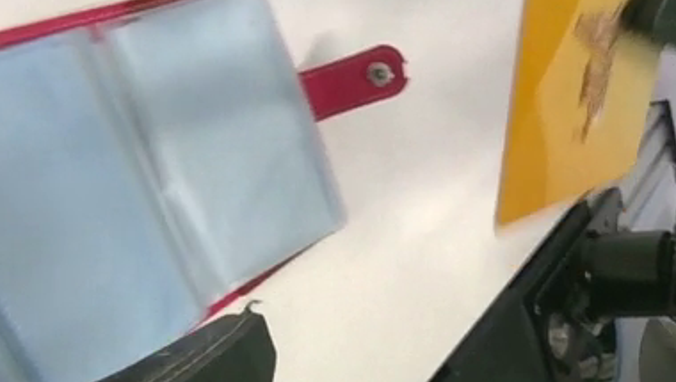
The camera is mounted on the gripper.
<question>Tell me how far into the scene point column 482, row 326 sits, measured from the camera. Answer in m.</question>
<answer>Looks like 0.43 meters.</answer>
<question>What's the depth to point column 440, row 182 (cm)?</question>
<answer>About 40 centimeters.</answer>
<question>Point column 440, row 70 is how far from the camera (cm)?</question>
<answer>41 centimeters.</answer>
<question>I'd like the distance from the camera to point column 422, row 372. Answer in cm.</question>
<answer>Approximately 37 centimeters.</answer>
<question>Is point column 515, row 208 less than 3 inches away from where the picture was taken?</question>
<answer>no</answer>
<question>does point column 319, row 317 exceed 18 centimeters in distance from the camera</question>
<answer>yes</answer>
